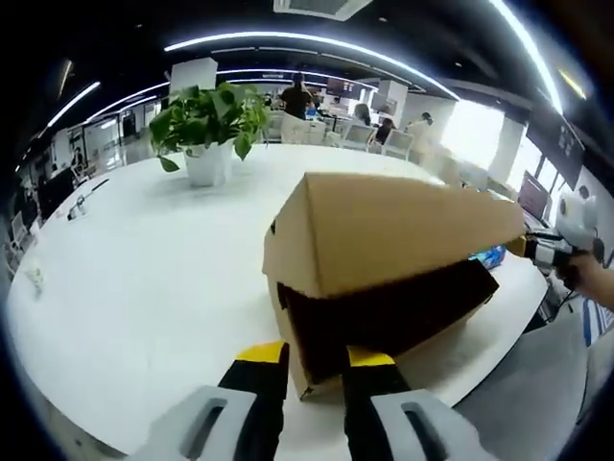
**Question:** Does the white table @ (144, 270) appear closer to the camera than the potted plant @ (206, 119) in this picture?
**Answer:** yes

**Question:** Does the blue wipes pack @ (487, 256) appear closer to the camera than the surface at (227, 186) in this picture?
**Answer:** yes

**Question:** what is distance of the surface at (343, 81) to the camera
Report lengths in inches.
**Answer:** Its depth is about 92.2in.

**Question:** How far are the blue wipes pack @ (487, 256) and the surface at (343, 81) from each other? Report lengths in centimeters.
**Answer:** They're about 335.0cm apart.

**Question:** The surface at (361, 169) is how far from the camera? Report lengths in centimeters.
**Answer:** That's 77.2cm.

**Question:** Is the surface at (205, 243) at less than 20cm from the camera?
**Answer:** no

